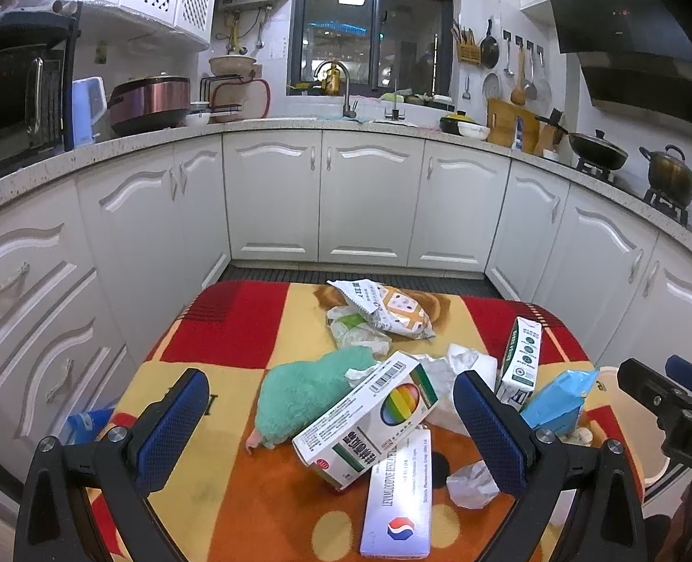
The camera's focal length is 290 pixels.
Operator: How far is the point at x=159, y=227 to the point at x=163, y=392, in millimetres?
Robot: 667 mm.
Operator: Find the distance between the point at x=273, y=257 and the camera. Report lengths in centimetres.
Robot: 144.4 cm.
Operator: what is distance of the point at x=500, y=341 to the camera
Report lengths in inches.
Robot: 13.4 in.
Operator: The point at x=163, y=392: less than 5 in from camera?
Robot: No.
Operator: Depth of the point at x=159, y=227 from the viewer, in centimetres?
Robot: 72.6 cm.
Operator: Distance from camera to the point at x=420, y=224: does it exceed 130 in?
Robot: No.
